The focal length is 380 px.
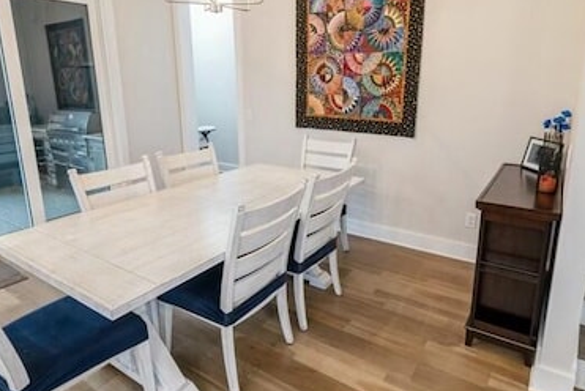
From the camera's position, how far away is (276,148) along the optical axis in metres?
3.83

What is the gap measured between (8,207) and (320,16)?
3.26 metres

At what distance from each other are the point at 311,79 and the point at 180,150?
2.04 m

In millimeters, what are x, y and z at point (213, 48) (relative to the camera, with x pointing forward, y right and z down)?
(5439, -1167, -2199)

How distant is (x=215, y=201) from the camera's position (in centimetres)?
219

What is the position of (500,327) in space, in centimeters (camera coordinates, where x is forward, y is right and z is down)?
(203, 107, 66)

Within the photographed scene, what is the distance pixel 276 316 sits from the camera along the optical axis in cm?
240

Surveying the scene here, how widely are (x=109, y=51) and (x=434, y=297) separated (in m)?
3.67

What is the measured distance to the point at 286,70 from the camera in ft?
11.5

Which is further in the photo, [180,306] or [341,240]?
[341,240]

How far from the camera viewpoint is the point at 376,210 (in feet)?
11.2

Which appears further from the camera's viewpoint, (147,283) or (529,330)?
(529,330)

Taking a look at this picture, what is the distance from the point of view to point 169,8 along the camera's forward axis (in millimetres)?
4133

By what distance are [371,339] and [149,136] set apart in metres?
3.26

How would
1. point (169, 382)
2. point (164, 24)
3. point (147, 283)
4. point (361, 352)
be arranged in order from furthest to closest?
point (164, 24), point (361, 352), point (169, 382), point (147, 283)

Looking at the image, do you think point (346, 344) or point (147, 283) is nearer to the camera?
point (147, 283)

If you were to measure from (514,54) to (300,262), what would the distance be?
1.99 m

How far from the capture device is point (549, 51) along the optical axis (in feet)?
7.84

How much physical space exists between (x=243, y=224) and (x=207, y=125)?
15.3 ft

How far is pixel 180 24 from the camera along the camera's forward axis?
4.18 meters

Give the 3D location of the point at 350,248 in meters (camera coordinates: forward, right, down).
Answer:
(3.28, 0.49, 0.43)

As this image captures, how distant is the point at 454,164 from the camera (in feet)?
9.54

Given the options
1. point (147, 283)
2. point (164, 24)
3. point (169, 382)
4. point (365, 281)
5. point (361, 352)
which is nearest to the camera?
point (147, 283)
